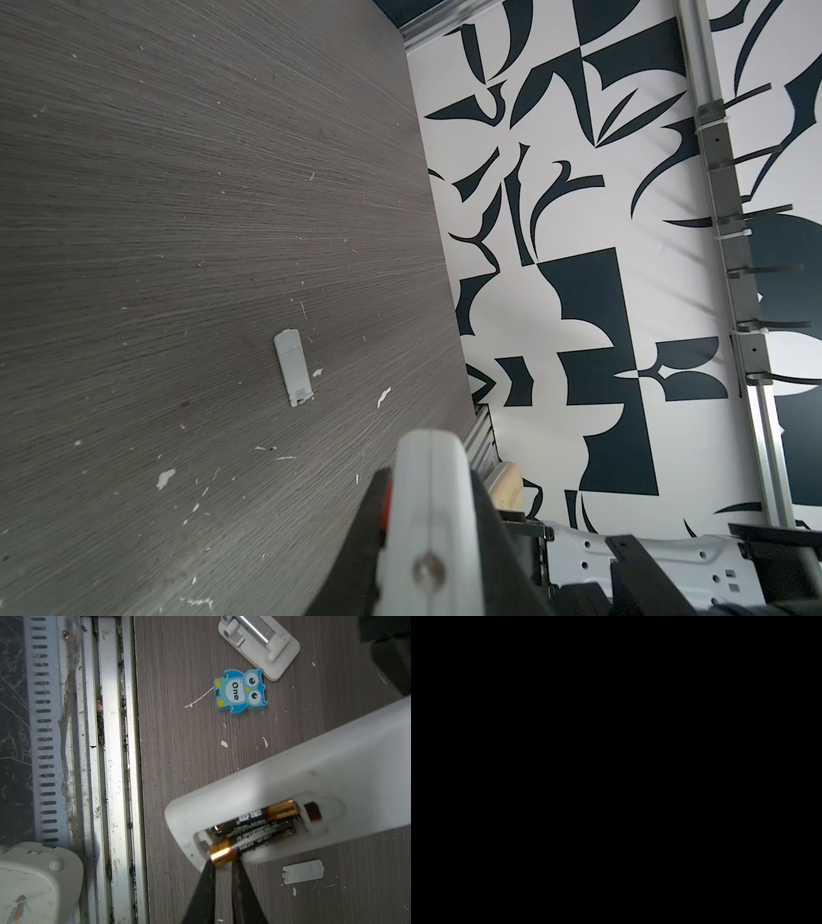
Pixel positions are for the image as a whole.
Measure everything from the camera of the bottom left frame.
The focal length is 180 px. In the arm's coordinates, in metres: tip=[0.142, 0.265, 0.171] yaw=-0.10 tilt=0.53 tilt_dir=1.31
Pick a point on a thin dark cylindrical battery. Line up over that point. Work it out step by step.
Thin dark cylindrical battery: at (255, 837)
Where the gripper would land: (222, 868)
Offset right in the image: about 0.014 m
Offset up in the image: about 0.018 m
Image right, in the arm's axes = (cos(yaw), sin(yaw)) = (cos(-0.10), sin(-0.10)) = (0.995, -0.100)
Image up, in the arm's axes = (-sin(yaw), cos(yaw)) = (0.100, 0.995)
Move = offset right * image right + offset up * image up = 0.014 * (0.995, -0.100) + 0.018 * (0.100, 0.995) = (0.016, 0.017) m
Target = tip + move = (0.142, 0.265) + (0.016, 0.017) = (0.158, 0.282) m
Length of the move = sqrt(0.016^2 + 0.017^2) = 0.023 m
Already lined up (within 0.02 m)? 0.023 >= 0.02, so no
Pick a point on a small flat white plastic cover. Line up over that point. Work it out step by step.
Small flat white plastic cover: at (303, 871)
Where the gripper would land: (222, 868)
Offset right in the image: about 0.136 m
Offset up in the image: about -0.089 m
Image right, in the arm's axes = (cos(yaw), sin(yaw)) = (cos(-0.10), sin(-0.10)) = (0.995, -0.100)
Image up, in the arm's axes = (-sin(yaw), cos(yaw)) = (0.100, 0.995)
Move = offset right * image right + offset up * image up = 0.136 * (0.995, -0.100) + (-0.089) * (0.100, 0.995) = (0.126, -0.102) m
Target = tip + move = (0.142, 0.265) + (0.126, -0.102) = (0.268, 0.163) m
Length of the move = sqrt(0.126^2 + (-0.102)^2) = 0.162 m
Already lined up (within 0.02 m)? 0.162 >= 0.02, so no
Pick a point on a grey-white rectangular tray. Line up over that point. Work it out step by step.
Grey-white rectangular tray: at (283, 658)
Where the gripper would land: (222, 868)
Offset right in the image: about 0.098 m
Offset up in the image: about 0.201 m
Image right, in the arm's axes = (cos(yaw), sin(yaw)) = (cos(-0.10), sin(-0.10)) = (0.995, -0.100)
Image up, in the arm's axes = (-sin(yaw), cos(yaw)) = (0.100, 0.995)
Move = offset right * image right + offset up * image up = 0.098 * (0.995, -0.100) + 0.201 * (0.100, 0.995) = (0.118, 0.190) m
Target = tip + move = (0.142, 0.265) + (0.118, 0.190) = (0.260, 0.455) m
Length of the move = sqrt(0.118^2 + 0.190^2) = 0.224 m
Already lined up (within 0.02 m)? 0.224 >= 0.02, so no
